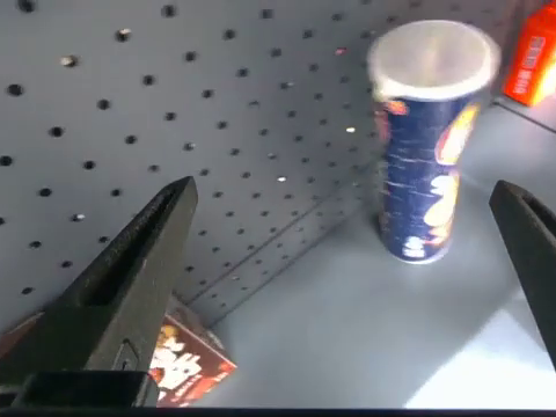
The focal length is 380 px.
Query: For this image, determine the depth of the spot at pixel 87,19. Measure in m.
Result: 0.176 meters.
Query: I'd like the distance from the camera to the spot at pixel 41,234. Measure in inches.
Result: 8.8 inches.
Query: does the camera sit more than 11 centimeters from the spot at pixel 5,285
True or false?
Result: True.
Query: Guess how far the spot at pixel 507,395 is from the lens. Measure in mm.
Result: 284 millimeters.
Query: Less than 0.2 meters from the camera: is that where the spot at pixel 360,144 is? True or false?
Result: False.
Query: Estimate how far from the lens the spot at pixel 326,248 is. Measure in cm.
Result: 39.6 centimeters.
